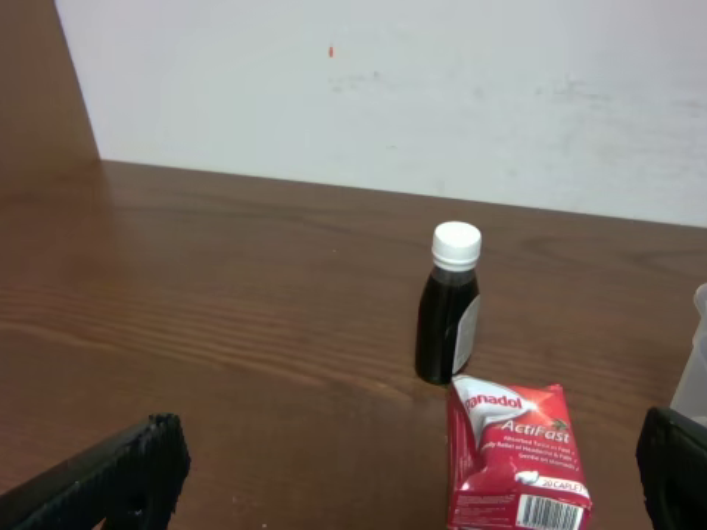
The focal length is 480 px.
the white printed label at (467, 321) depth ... 32.1 centimeters
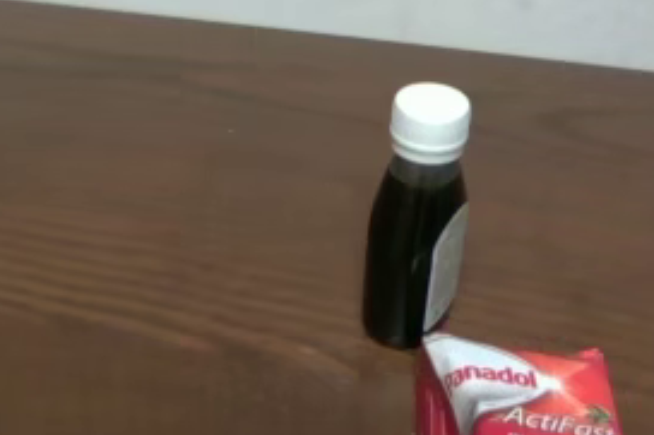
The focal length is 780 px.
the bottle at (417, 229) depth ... 31.1 centimeters
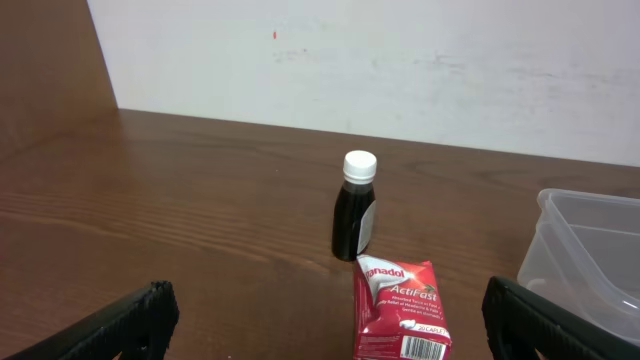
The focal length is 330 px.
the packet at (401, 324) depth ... 23.7 centimeters
